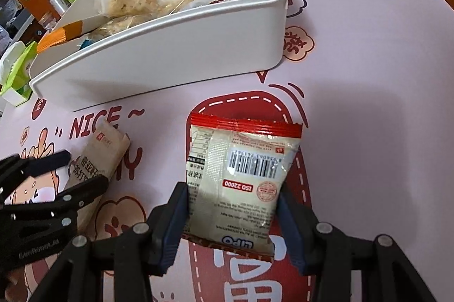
Q1. If you packed items into a bag while scanning the picture left to right, would the brown packet near (102, 152) go in after the red-topped snack packet near (239, 161)?
A1. no

Q2. If this photo were flipped left-to-right, would the brown packet near (102, 152) appear to the left or right of the red-topped snack packet near (239, 161)?
A2. right

Q3. First claim: the red-topped snack packet near (239, 161) is closer to the camera than the brown packet near (102, 152). Second claim: the brown packet near (102, 152) is closer to the camera than the red-topped snack packet near (239, 161). Which should be accepted, the first claim or the second claim?
A3. the first claim

Q4. Suppose a depth-based mist overlay is applied to the picture. Which of the brown packet near (102, 152) or the red-topped snack packet near (239, 161) would be hidden more by the mist?
A4. the brown packet

